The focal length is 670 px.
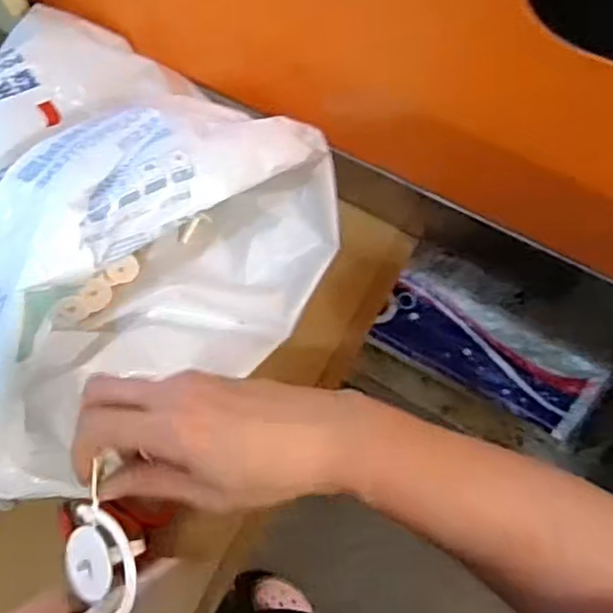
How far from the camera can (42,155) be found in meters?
0.49

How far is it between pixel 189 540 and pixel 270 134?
364 millimetres

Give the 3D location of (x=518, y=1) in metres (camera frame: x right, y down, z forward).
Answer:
(0.124, -0.187, 0.432)

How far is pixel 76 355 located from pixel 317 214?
0.28m

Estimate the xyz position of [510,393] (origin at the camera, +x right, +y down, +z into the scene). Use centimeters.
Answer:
(32.4, 13.9, 125.8)

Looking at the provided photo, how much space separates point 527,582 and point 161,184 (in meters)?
0.34

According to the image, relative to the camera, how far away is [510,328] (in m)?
1.28

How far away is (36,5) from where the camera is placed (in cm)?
64.3

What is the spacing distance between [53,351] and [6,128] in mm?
217

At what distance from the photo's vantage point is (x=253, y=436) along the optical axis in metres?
0.33

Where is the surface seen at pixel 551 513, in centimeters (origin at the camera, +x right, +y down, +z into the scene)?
(11.4, 9.9, 37.6)

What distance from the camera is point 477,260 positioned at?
1.26m

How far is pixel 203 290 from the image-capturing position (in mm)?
685

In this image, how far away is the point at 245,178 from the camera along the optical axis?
0.55 m

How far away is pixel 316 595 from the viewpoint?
1280mm

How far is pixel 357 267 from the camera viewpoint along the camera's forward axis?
0.72 meters

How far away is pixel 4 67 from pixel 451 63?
1.264 ft
